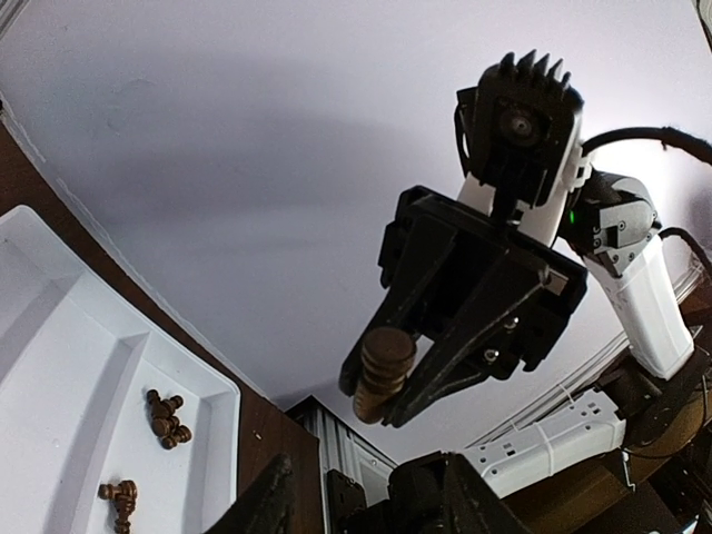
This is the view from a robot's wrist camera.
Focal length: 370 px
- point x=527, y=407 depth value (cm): 63.8
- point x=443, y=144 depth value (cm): 42.1
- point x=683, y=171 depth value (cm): 46.9
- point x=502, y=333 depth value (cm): 15.8
